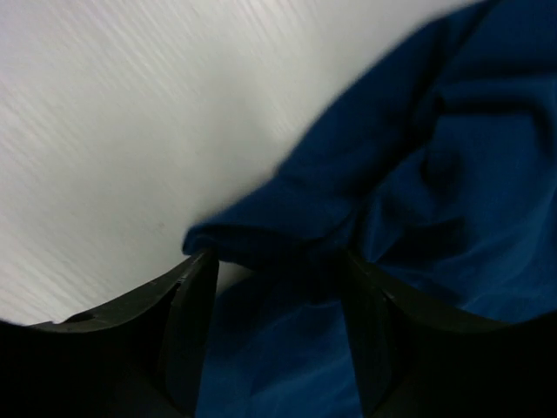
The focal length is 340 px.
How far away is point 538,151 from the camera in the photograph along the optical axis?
0.506 ft

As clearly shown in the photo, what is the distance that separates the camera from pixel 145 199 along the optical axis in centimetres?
15.3

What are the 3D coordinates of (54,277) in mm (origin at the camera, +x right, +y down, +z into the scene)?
(-102, 32, 156)

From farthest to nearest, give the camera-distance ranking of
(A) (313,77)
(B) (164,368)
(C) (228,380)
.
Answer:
(C) (228,380) → (A) (313,77) → (B) (164,368)

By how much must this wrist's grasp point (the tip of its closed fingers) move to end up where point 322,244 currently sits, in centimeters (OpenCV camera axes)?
(2.3, -0.3, 2.0)

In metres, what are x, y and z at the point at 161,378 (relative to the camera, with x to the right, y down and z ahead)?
(-0.028, 0.041, 0.083)

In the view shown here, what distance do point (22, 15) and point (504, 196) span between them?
0.680 ft

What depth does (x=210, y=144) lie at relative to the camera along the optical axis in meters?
0.151

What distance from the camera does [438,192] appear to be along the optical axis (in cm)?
16.1

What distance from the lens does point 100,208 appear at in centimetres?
15.0

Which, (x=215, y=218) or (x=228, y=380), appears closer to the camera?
(x=215, y=218)

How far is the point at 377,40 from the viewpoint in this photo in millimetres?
151

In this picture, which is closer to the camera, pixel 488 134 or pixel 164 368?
pixel 164 368

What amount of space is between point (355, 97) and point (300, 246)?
0.247 feet

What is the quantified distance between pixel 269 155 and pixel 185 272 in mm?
70

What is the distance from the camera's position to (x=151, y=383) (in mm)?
77

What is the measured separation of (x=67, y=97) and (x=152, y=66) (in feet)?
0.113

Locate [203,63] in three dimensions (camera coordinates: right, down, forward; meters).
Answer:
(-0.029, -0.058, 0.137)

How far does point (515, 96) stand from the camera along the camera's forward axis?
5.87 inches

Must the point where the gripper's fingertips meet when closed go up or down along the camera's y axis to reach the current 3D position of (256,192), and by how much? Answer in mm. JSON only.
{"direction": "up", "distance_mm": 28}

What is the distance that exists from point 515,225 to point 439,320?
5.04 inches

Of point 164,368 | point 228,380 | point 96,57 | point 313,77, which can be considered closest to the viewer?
point 164,368

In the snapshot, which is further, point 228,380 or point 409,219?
point 228,380

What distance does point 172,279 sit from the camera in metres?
0.104

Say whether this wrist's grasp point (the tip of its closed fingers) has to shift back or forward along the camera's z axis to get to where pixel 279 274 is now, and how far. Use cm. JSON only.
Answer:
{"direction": "forward", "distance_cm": 3.1}

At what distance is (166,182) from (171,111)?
0.031 metres

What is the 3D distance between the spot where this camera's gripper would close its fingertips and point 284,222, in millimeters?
20
